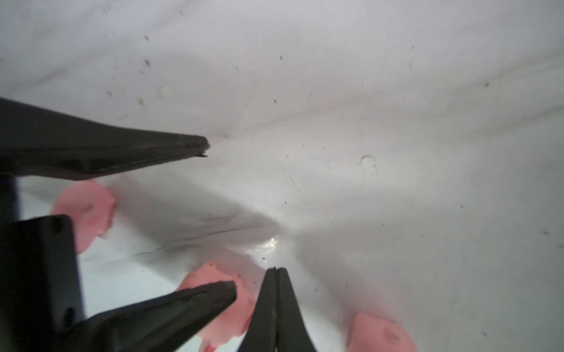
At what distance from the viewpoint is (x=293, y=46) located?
4.50 inches

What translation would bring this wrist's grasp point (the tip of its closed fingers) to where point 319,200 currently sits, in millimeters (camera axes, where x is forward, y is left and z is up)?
(18, -26, 32)

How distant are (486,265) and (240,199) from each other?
0.128 meters

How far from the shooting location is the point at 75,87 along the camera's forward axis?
15.7cm

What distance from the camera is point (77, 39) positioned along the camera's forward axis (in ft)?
0.513

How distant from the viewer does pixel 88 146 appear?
6.7 centimetres

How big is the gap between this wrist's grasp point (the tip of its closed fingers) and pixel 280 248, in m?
0.025

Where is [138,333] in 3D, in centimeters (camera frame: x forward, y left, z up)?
(8.9, 6.2, -7.1)

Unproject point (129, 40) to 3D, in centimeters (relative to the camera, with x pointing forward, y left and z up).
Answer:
(14.4, 10.6, 8.6)

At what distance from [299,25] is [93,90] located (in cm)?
16.1

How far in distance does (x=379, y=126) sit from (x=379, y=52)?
3.6cm

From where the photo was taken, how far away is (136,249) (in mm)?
145

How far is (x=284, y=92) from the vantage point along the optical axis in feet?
0.380

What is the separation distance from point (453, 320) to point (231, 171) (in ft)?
0.449

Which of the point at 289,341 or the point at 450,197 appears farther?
the point at 450,197

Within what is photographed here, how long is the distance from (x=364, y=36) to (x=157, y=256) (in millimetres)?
185

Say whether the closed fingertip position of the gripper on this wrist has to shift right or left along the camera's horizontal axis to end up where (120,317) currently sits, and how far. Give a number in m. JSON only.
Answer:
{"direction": "left", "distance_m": 0.070}

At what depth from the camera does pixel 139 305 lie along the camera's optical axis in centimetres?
9.4

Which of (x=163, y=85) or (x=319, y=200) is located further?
(x=163, y=85)

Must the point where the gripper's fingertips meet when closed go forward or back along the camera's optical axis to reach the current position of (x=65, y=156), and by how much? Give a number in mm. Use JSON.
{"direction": "back", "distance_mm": 27}

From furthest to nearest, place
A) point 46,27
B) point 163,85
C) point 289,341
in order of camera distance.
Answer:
1. point 46,27
2. point 163,85
3. point 289,341

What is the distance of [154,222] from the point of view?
141 millimetres

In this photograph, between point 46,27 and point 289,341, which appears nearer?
point 289,341

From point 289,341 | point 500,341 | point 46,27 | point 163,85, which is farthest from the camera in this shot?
point 46,27

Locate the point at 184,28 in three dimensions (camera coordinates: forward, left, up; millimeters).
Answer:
(132, 61, 86)

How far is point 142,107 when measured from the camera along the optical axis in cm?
14.1

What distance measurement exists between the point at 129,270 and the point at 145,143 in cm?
12.2
